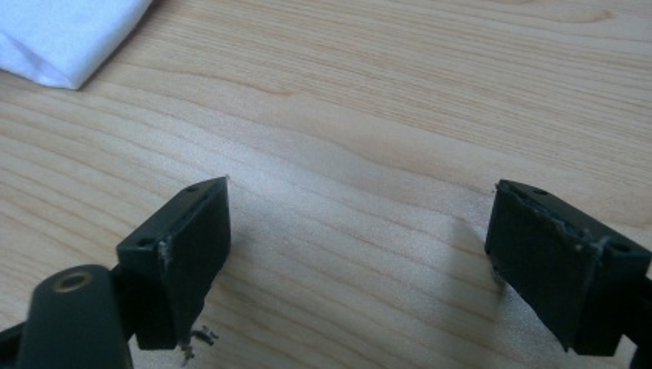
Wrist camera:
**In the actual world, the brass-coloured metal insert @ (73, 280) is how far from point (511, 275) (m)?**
0.092 metres

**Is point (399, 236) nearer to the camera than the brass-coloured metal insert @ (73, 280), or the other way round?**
the brass-coloured metal insert @ (73, 280)

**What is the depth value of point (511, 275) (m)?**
0.081 metres

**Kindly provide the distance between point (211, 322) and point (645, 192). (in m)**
0.147 metres

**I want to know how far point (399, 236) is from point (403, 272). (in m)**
0.012 metres

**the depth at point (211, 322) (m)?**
0.094 metres

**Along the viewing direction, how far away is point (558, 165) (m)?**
0.119 metres

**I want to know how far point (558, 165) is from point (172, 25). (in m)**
0.170 metres

